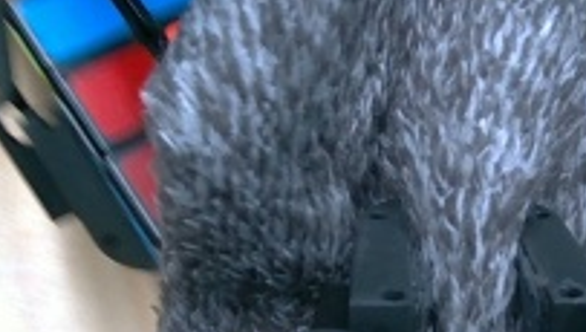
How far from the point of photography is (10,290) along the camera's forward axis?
18.5cm

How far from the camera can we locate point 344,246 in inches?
3.98

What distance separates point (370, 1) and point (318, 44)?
0.011 m

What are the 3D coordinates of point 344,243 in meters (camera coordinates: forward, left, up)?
(0.101, -0.009, -0.013)

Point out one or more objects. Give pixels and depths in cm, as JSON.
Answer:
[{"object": "fuzzy grey cloth", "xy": [486, 131], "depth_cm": 9.2}]

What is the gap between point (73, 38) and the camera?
0.125 m

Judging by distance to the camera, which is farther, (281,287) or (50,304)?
(50,304)

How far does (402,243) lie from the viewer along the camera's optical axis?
0.086 metres

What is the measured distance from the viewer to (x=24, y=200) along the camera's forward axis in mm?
201

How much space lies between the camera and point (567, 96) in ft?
0.308

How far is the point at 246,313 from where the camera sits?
0.104 meters

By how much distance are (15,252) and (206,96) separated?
4.78 inches

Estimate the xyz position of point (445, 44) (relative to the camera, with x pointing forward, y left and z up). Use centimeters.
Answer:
(9.7, -2.4, 1.9)

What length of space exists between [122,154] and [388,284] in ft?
0.168

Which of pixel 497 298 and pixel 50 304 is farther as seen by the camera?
pixel 50 304

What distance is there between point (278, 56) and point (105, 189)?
4.4 cm

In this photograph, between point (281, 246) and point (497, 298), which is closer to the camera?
point (497, 298)

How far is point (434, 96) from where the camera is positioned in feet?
0.314
